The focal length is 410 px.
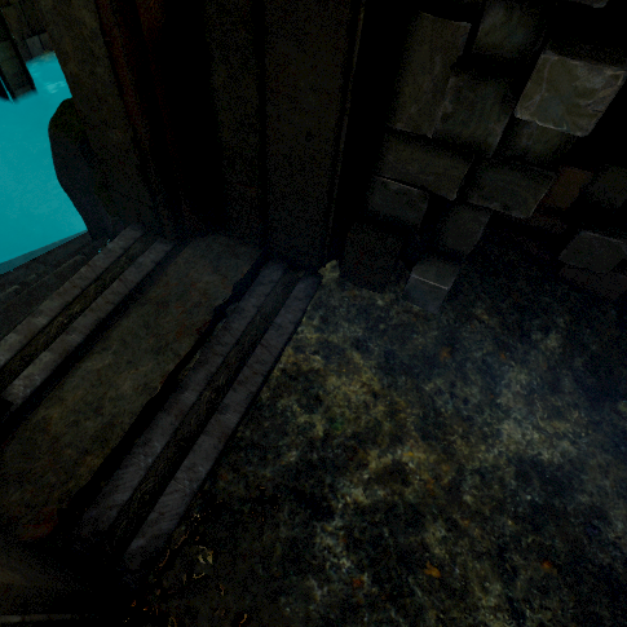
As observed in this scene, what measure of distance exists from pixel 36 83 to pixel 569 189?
34.5 ft

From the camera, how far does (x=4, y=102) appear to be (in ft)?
25.9

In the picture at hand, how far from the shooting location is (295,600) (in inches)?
89.0

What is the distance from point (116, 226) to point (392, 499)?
3.42m

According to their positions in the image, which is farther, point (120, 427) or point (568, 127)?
point (120, 427)

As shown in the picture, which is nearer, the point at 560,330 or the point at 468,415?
the point at 468,415

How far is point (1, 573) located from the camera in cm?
133

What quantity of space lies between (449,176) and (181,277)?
214cm

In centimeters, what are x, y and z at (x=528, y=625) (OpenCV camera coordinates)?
(112, 162, 229)

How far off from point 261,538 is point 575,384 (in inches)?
98.5

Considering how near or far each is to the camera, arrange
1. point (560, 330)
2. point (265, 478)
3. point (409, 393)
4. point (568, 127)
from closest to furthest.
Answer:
point (568, 127) < point (265, 478) < point (409, 393) < point (560, 330)

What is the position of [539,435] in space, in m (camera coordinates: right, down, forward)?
(1.55, 0.82, 2.93)

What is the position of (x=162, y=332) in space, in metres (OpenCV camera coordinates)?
(-1.11, 0.13, 3.03)

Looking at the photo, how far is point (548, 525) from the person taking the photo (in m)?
2.59

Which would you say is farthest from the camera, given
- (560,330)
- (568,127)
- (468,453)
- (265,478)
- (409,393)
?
(560,330)

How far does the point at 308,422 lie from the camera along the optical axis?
2.85 meters

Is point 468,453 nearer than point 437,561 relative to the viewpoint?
No

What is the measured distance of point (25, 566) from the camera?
158 centimetres

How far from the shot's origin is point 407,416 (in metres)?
2.90

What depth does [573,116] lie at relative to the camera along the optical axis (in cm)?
185

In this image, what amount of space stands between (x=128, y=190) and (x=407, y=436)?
2.87 metres

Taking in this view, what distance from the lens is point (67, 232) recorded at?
22.0ft

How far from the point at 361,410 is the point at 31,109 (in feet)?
31.1
